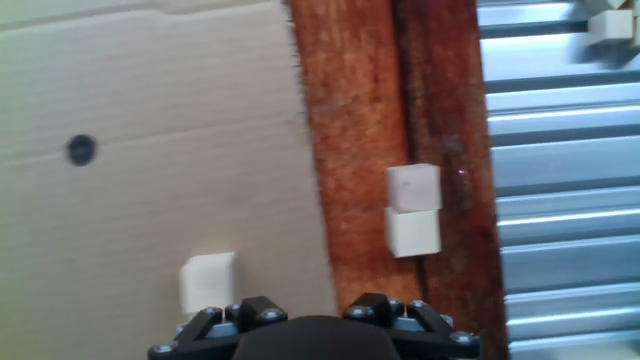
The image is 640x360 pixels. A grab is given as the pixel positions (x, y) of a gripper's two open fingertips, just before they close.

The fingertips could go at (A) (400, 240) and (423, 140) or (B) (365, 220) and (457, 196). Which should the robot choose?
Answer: B

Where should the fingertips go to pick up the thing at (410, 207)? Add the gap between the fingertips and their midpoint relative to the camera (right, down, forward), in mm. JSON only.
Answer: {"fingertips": [[372, 209], [449, 206]], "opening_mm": 50, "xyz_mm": [57, 21, 292]}

